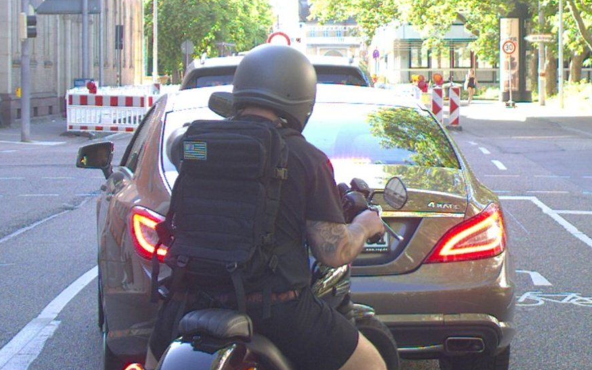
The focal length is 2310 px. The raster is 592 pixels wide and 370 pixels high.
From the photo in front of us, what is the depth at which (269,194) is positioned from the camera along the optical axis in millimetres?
6863

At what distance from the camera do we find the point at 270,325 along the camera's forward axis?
687cm

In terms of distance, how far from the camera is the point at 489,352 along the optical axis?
977 cm

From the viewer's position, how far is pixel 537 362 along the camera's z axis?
12.0 m
